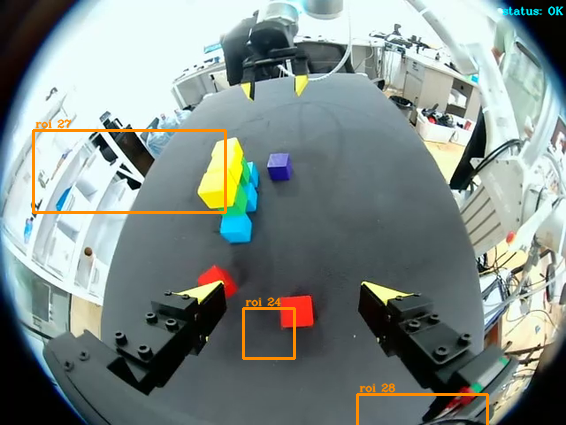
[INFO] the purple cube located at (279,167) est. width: 3.6 cm
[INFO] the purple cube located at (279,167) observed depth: 26.6 cm
